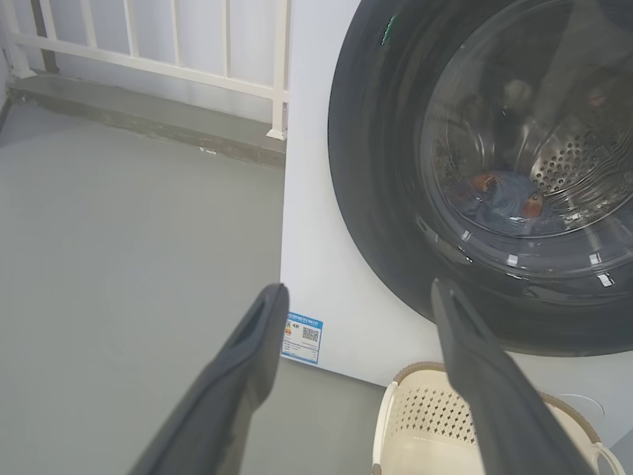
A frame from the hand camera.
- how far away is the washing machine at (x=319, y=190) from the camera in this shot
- ~45 cm.
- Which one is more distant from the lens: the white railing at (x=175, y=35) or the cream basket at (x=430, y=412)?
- The white railing.
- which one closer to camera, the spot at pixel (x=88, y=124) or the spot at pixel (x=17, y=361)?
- The spot at pixel (x=17, y=361).
